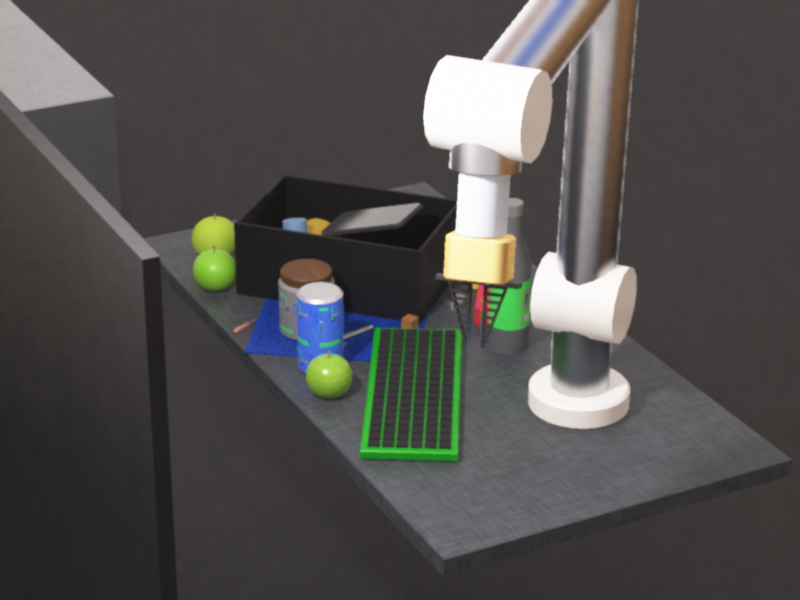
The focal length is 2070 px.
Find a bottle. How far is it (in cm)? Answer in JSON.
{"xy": [515, 301], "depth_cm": 299.2}
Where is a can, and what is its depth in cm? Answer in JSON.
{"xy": [319, 322], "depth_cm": 292.1}
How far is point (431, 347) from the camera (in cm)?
301.2
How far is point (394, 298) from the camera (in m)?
3.108
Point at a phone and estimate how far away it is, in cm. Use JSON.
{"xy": [372, 219], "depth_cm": 317.1}
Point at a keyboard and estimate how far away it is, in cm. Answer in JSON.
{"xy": [413, 395], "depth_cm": 288.7}
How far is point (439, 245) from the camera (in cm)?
314.7
